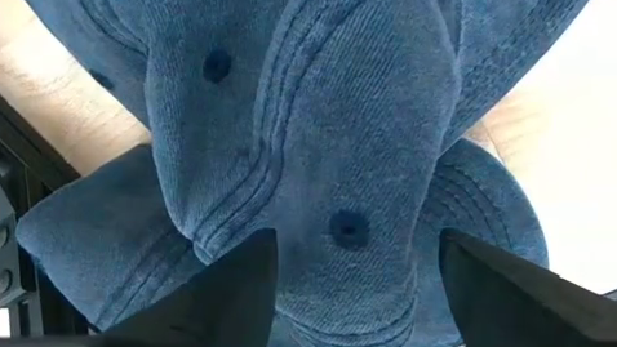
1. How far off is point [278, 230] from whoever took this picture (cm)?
Looks like 12.2 centimetres.
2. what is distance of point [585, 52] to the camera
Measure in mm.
About 179 millimetres from the camera.
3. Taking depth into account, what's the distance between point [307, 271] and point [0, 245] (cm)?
Roughly 14.5 centimetres in a straight line.
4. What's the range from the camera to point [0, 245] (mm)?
I'd estimate 180 millimetres.
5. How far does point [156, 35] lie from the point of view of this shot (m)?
It's 0.123 metres away.
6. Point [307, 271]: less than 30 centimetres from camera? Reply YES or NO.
YES.
